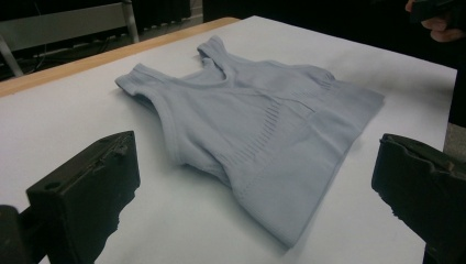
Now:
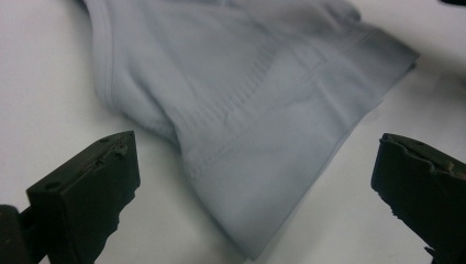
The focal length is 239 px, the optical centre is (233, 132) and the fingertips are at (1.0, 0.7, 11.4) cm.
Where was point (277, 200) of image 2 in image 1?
[300, 207]
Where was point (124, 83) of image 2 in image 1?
[186, 143]
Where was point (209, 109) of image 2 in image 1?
[242, 153]
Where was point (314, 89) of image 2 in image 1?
[310, 131]
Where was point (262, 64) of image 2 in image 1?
[271, 120]
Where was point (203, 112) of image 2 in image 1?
[239, 155]
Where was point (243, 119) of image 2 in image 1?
[266, 156]
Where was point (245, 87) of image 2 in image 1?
[263, 136]
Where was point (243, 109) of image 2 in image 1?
[264, 150]
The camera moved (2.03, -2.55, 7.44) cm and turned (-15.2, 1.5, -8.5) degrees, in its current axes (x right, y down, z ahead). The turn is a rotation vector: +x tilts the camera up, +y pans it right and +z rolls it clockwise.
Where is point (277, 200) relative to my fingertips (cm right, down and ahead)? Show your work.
Match in image 1: (300, 207)
Lens distortion: small
Without the rotation = (300, 207) rotated by (15.2, -1.5, 8.5) degrees = (284, 149)
Parallax in y = 149 - 200 = -51 px
Pixels from centre = 149 - 132 = 17 px
Depth = (focal length * move down - pixels from centre * move ahead) / parallax = (239 * (-2.55) - 17 * 7.44) / (-51) = (-609.45 - 126.48) / (-51) = -735.93 / (-51) = 14.4 cm
Right of the camera = (x - centre x) * depth / focal length = (277 - 233) * 14.4 / 239 = 2.7 cm
Down from the camera = (y - centre y) * depth / focal length = (200 - 132) * 14.4 / 239 = 4.1 cm
From the fingertips = (right, down, depth) - fingertips = (2.7, 4.1, 14.4) - (1.0, 0.7, 11.4) = (1.7, 3.4, 3.0) cm
Would closing now pinch that exact spot? no
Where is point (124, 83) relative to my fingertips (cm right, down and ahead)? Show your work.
Match in image 1: (186, 143)
Lens distortion: small
Without the rotation = (186, 143) rotated by (15.2, -1.5, 8.5) degrees = (182, 71)
Parallax in x = 182 - 124 = 58 px
Pixels from centre = 182 - 233 = -51 px
Depth = (focal length * move right - pixels from centre * move ahead) / parallax = (239 * 2.03 - (-51) * 7.44) / 58 = (485.17 - (-379.44)) / 58 = 864.61 / 58 = 14.9 cm
Right of the camera = (x - centre x) * depth / focal length = (124 - 233) * 14.9 / 239 = -6.8 cm
Down from the camera = (y - centre y) * depth / focal length = (83 - 132) * 14.9 / 239 = -3.1 cm
From the fingertips = (right, down, depth) - fingertips = (-6.8, -3.1, 14.9) - (1.0, 0.7, 11.4) = (-7.8, -3.8, 3.5) cm
Would closing now pinch that exact spot? no
